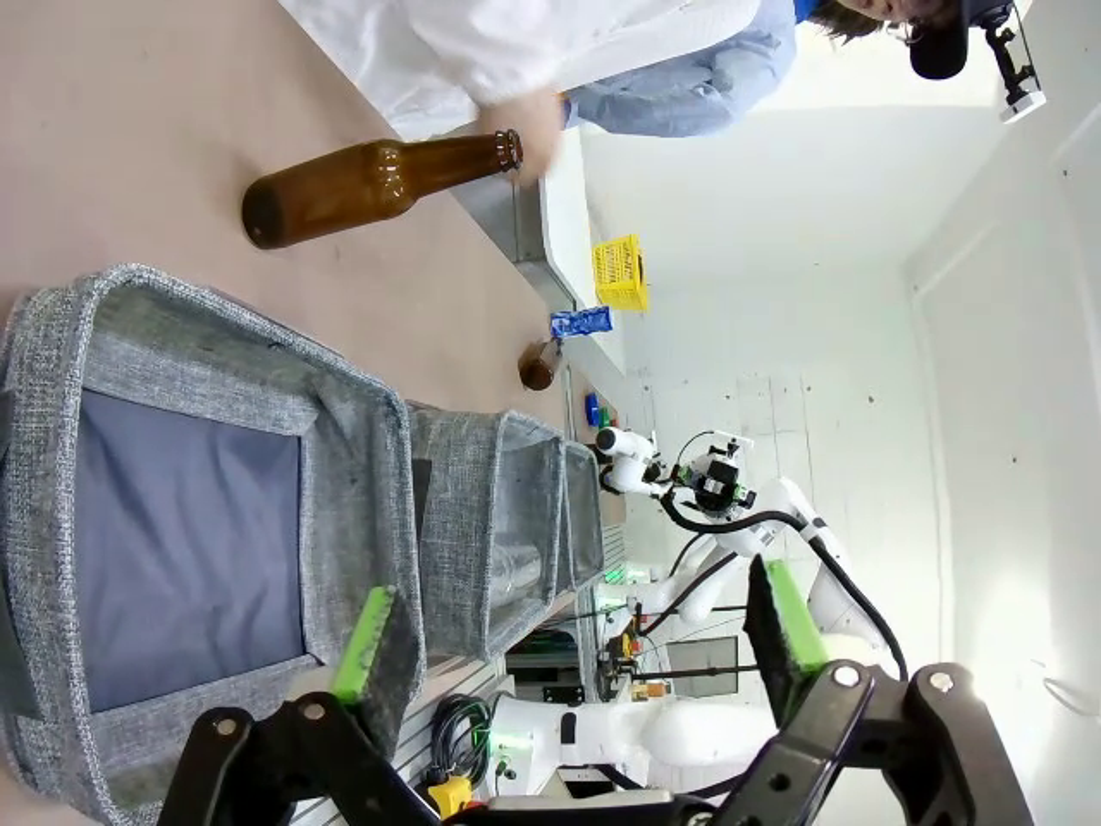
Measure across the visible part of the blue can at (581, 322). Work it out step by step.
True span ≈ 12.3 cm
Edge pixels: (551, 327), (612, 318)
Span in pixels = sqrt((612 - 551)^2 + (327 - 318)^2) = 62 px
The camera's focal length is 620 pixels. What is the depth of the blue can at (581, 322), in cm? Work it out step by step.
Depth = focal length * true span / span in pixels = 620 * 12.3 / 62 = 123.0 cm
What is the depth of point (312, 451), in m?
0.426
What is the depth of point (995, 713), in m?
2.384
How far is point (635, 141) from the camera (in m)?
2.229
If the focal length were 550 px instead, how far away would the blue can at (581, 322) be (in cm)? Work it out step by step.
Depth = focal length * true span / span in pixels = 550 * 12.3 / 62 = 109.1 cm
